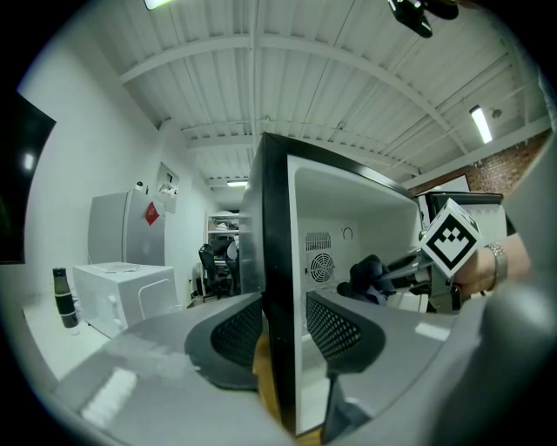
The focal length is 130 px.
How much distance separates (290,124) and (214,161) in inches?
73.95

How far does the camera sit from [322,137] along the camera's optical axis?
6.704 feet

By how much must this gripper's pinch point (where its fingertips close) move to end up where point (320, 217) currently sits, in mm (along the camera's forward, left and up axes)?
(254, -97, 80)

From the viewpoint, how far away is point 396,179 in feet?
9.976

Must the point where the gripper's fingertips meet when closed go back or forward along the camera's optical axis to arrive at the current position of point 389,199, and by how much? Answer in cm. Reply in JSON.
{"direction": "forward", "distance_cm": 9.5}

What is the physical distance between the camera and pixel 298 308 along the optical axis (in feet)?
0.362

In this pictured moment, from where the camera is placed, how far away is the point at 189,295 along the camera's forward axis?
2.020 meters

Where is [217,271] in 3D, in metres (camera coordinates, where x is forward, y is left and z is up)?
(2.360, 1.312, -0.882)

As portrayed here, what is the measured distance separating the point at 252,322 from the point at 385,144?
10.802 ft

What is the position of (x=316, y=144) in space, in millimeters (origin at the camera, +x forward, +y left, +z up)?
(2123, -594, 1503)

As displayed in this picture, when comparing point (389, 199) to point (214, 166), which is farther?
point (214, 166)

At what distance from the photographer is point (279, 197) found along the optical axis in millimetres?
102

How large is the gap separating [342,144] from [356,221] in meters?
2.542

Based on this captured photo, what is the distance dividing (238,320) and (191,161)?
291.6 cm

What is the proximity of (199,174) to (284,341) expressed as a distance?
11.830ft

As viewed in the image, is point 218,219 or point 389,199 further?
point 218,219

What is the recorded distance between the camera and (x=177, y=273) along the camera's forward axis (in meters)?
1.748

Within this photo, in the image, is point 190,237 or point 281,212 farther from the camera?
point 190,237

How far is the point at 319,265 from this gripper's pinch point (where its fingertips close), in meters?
0.254

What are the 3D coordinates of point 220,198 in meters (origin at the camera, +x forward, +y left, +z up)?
(3.707, 1.908, 0.866)

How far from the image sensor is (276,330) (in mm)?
91

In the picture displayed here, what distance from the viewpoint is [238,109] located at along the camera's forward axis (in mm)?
1431

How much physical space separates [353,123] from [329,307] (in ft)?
8.469

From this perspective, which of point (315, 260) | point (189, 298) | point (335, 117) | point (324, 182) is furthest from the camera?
point (189, 298)

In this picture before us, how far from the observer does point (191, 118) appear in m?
1.400

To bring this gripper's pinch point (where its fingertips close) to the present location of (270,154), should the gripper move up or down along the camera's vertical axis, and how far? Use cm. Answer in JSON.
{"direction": "up", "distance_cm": 11.4}

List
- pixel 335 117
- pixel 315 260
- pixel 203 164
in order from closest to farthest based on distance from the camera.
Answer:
pixel 315 260, pixel 335 117, pixel 203 164
